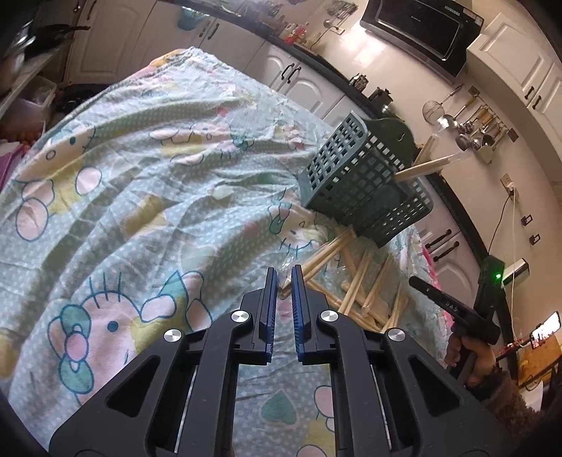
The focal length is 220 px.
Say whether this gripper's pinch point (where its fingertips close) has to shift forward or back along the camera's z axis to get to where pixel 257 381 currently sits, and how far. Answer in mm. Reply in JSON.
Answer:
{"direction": "back", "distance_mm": 18}

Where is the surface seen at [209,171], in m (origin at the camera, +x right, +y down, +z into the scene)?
(-0.072, -0.053, 0.205)

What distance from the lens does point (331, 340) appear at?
6.8 cm

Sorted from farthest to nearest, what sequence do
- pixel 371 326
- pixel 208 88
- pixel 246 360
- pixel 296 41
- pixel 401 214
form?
pixel 296 41
pixel 208 88
pixel 401 214
pixel 371 326
pixel 246 360

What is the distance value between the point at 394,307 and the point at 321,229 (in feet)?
0.495

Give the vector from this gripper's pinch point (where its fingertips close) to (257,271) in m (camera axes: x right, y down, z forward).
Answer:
(-0.018, 0.002, 0.035)

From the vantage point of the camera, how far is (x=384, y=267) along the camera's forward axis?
0.296 m

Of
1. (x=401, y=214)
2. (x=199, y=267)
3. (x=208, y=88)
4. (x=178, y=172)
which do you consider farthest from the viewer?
(x=208, y=88)

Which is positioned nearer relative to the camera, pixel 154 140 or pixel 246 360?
pixel 246 360

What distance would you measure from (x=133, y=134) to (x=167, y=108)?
0.067 metres

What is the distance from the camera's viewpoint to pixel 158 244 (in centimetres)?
13.0

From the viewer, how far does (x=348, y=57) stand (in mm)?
1299

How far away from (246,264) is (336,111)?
3.240 ft

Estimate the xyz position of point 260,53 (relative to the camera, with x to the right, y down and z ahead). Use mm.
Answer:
(-145, -1202, 1178)

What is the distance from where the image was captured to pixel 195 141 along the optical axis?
215 millimetres

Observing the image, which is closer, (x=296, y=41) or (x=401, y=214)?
(x=401, y=214)

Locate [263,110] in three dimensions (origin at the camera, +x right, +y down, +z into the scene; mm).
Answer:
(-35, -226, 392)

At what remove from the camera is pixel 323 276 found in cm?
21.0

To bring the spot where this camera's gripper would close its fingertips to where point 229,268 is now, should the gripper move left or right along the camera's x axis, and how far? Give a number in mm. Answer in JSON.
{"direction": "left", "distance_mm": 36}

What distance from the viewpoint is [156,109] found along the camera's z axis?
0.643 feet

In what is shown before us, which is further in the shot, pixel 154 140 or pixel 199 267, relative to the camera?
pixel 154 140

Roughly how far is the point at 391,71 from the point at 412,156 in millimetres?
1405

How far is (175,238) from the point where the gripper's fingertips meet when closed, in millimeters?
78

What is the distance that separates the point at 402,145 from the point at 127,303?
1.202 feet

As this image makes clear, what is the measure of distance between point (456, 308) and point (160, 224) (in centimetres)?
33.3

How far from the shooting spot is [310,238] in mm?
231

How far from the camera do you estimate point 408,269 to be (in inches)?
14.58
